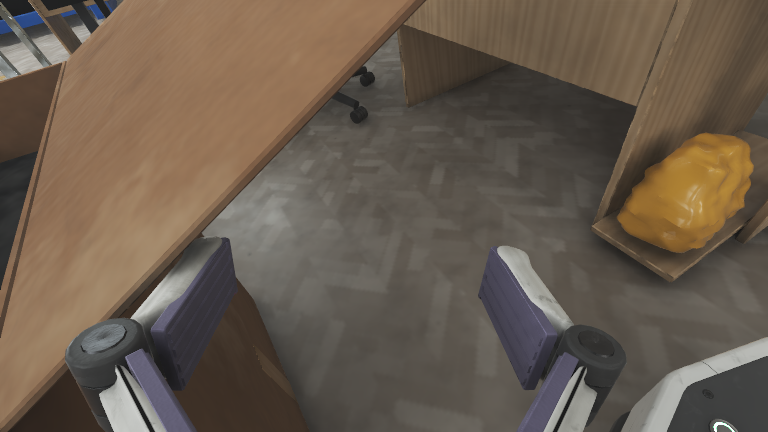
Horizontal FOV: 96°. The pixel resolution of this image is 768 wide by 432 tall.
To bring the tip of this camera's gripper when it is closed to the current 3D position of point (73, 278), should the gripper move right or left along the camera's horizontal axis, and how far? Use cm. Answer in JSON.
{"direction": "left", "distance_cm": 10.2}

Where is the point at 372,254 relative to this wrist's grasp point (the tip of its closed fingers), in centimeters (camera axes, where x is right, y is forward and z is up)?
(-2.0, 71.4, -7.4)

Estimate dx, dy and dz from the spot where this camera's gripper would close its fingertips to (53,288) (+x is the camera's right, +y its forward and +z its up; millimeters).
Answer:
(-113, -7, -7)

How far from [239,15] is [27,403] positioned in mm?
172

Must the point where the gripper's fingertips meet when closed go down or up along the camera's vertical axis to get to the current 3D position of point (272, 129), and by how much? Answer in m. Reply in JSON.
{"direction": "up", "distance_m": 0.046}

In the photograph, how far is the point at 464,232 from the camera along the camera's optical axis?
85.2cm

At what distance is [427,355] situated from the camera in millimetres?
655

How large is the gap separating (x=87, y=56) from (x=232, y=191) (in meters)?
0.389

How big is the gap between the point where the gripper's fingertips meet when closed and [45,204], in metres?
0.178

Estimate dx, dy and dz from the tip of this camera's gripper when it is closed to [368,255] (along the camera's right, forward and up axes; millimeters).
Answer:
(-29, 713, -76)

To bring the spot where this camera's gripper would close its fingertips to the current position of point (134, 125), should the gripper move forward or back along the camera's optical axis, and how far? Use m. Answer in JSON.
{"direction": "forward", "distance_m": 0.037}

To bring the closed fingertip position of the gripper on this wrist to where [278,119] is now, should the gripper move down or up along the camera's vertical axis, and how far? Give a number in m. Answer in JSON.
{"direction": "up", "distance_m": 0.049}

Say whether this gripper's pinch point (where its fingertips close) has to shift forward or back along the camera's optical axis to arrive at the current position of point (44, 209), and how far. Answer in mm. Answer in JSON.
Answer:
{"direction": "forward", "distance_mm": 45}

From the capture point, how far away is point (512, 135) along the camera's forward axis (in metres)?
1.101

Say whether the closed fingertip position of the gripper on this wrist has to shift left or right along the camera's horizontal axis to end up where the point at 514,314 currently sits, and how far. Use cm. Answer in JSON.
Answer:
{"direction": "right", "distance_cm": 5.0}

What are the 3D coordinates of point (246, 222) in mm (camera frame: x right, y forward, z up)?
(-398, 1007, -19)

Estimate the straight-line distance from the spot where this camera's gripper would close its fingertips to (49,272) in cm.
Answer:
12.3

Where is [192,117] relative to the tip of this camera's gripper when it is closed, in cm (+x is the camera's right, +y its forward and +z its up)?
(-6.8, 0.5, 5.9)

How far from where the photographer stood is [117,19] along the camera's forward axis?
36.9cm

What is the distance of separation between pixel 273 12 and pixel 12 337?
159 mm
